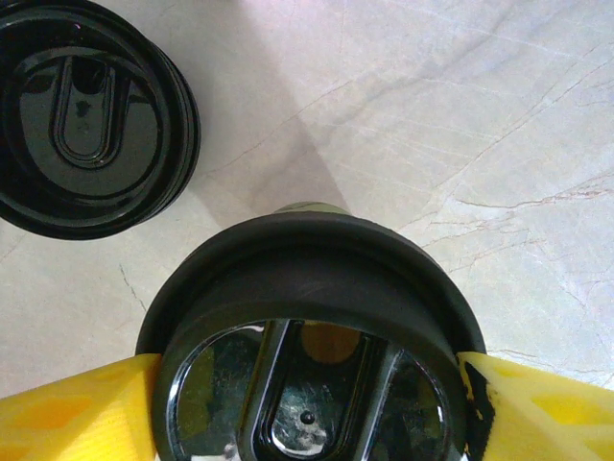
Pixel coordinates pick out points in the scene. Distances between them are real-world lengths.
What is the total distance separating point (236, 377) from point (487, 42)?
0.581 feet

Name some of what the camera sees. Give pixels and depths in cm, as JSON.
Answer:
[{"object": "spare lids", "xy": [91, 115], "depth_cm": 15.6}, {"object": "table", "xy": [460, 115], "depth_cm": 17.9}, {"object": "black lid", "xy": [307, 279], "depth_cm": 7.7}]

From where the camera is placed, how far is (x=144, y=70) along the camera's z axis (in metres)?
0.139

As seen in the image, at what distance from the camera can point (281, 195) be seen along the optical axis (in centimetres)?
19.2

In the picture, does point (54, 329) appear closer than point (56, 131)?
No

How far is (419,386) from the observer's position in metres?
0.080

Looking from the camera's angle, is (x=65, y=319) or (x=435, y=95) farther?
(x=65, y=319)

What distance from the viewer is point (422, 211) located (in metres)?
0.192

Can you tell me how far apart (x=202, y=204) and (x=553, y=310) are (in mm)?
196

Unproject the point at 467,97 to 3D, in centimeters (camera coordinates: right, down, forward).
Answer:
(7.8, -6.3, 17.7)

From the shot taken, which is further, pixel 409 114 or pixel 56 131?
pixel 409 114

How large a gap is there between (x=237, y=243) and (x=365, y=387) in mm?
43

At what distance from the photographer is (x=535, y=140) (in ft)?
0.592

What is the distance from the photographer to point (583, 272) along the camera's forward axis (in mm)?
196

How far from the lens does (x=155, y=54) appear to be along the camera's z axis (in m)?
0.139

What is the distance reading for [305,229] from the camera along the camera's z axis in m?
0.086

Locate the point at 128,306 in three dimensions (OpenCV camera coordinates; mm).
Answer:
(-99, 43, 213)

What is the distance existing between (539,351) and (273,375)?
0.192 m
